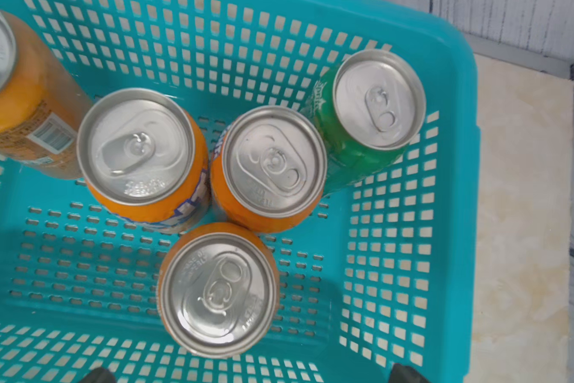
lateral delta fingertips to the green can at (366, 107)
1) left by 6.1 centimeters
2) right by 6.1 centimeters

2) right by 6.1 centimeters

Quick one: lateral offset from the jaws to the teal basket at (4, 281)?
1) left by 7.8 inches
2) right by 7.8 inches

1) left by 7.8 inches

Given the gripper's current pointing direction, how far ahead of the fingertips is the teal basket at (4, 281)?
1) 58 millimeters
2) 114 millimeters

2) 114 millimeters

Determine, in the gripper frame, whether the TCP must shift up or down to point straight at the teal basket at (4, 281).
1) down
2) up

1) down

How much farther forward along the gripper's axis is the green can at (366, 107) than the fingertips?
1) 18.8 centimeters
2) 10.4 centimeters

2) 10.4 centimeters

